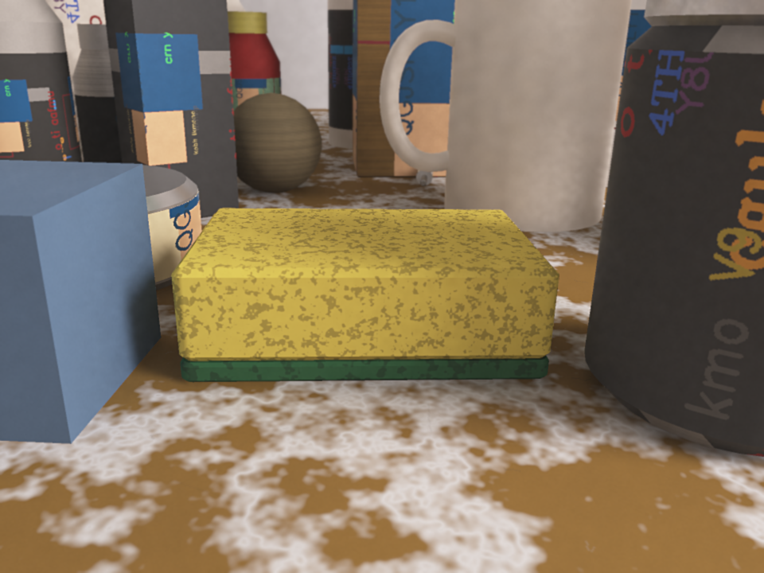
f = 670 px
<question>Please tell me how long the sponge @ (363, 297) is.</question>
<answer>About 4.0 inches.</answer>
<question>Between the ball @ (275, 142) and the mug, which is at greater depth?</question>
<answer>The ball.</answer>
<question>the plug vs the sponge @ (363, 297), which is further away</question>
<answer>The plug.</answer>
